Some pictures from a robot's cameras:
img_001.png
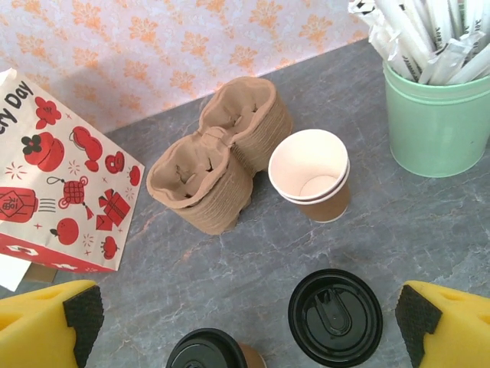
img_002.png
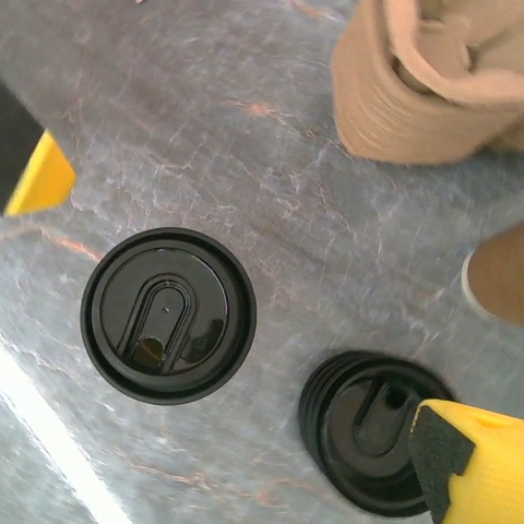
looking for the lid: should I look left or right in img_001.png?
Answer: Right
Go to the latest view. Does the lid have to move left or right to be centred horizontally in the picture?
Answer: Right
